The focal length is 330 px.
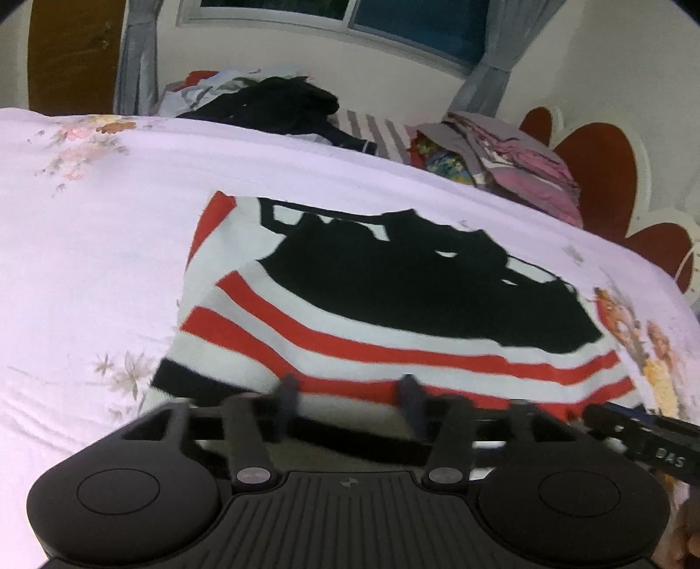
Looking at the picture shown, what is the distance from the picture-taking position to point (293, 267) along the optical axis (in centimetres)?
23.4

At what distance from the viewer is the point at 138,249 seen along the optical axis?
8.85 inches

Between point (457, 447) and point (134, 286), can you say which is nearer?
point (457, 447)

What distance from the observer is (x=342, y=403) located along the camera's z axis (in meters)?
0.172

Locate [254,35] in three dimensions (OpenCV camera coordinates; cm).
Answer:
(-48.1, -134.1, 116.5)

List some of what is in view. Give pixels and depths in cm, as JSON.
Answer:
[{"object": "small striped garment", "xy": [394, 346], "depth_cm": 21.4}, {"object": "lilac flowered bedsheet", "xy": [96, 263], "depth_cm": 20.2}]

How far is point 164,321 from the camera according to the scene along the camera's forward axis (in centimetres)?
19.7

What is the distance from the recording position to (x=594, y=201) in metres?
1.054

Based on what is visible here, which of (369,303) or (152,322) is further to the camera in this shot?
(369,303)

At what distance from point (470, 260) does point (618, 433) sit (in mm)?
226

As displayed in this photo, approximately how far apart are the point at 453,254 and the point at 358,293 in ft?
0.447

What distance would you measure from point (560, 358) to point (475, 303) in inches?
4.06

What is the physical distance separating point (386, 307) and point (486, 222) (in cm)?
25.2

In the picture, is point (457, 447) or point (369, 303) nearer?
point (457, 447)

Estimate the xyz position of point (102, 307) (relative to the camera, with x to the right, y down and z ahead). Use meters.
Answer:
(-0.177, 0.002, 0.184)

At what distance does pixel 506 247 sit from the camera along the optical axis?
0.378m

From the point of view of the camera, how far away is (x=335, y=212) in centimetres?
31.4

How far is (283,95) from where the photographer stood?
3.081 feet
